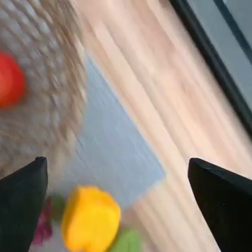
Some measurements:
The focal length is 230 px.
Q: From the hand camera, give the lemon at x=90, y=217's vertical offset from the gripper centerline. Use centimetres. Number only. Count up as positive.
A: -14.7
Q: Determine if the end effector, advanced 10 centimeters along its pointing direction, would still be short of the lemon at x=90, y=217. Answer yes or no.
A: Yes
Q: Please say if the lemon at x=90, y=217 is on the left or right of the tool.
A: left
